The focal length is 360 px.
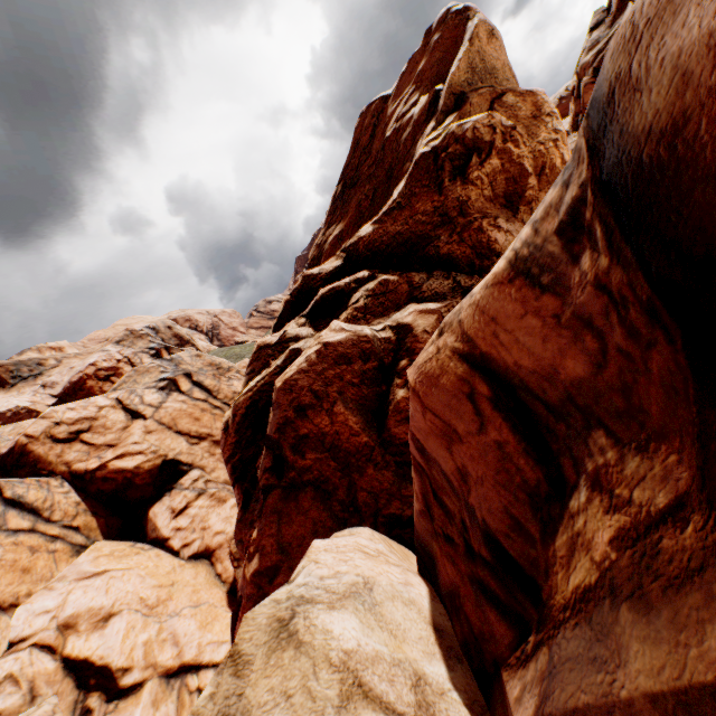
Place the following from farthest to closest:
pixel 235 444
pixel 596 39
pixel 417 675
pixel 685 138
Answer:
1. pixel 596 39
2. pixel 235 444
3. pixel 417 675
4. pixel 685 138

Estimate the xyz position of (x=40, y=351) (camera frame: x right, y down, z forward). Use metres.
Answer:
(-67.72, -1.31, 76.44)

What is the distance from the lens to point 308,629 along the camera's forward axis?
4.57 m

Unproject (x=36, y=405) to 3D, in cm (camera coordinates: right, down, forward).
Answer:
(-5231, 773, 5822)

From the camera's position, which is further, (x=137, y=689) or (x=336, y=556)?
(x=137, y=689)

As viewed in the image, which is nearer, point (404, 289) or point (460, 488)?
point (460, 488)

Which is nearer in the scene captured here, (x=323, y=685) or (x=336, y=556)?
(x=323, y=685)

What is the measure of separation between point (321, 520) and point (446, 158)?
12.4m

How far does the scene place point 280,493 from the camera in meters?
9.88

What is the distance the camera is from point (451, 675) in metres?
4.90

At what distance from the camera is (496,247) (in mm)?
12844

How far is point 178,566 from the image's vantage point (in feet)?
63.1

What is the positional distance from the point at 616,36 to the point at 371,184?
16525 millimetres

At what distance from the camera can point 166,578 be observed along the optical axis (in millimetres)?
17734

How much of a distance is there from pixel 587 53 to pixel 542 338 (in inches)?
1385

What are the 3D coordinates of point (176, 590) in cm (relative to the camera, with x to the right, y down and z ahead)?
(-873, 1115, 1719)

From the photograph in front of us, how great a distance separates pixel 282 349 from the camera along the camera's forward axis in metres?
12.6

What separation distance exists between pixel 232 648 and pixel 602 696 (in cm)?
417

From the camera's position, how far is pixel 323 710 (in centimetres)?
383

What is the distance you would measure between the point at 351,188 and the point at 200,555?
22.5m

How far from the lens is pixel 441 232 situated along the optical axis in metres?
13.1

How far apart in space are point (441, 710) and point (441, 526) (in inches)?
87.8

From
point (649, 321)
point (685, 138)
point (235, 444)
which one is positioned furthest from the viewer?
point (235, 444)
